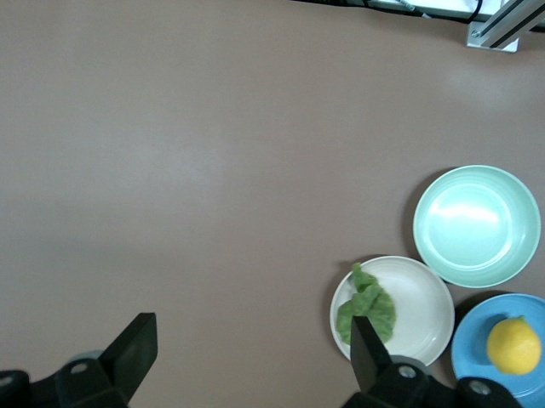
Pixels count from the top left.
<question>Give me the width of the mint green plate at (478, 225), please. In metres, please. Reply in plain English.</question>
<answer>That'd be about 0.196 meters.</answer>
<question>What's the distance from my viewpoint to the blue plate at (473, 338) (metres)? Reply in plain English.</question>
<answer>The depth is 0.535 meters.</answer>
